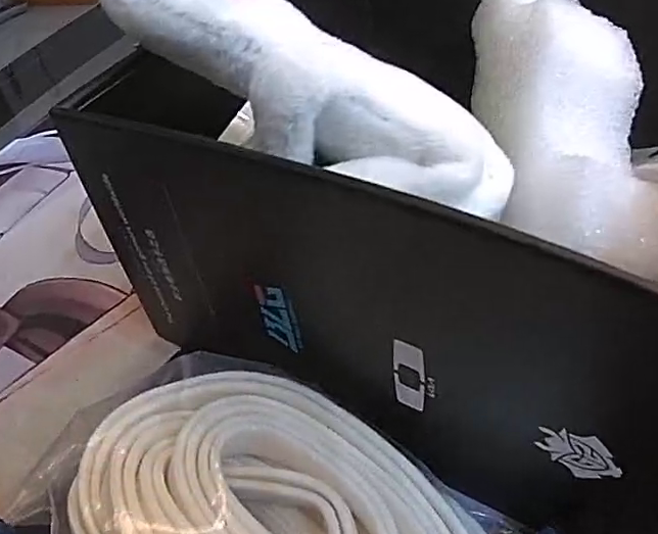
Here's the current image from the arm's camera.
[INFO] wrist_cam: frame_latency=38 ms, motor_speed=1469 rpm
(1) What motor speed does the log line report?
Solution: The log line reports a motor speed of 1469 rpm.
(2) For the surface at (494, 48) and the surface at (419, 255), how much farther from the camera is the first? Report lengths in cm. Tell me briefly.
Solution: 4.1 centimeters, approximately.
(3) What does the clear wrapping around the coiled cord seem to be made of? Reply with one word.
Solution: Plastic
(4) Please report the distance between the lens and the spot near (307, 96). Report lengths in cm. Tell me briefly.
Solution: Somewhere near 10.1 centimeters.
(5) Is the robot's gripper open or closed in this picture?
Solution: No gripper can be clearly seen in this picture, so it isn't possible to tell.
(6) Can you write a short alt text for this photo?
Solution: A black box with logos on its side holds white objects, with a coiled cream-coloured cord in clear plastic in front of it.
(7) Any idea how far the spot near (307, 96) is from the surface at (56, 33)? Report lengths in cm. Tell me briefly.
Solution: I'd say 36.7 centimeters.
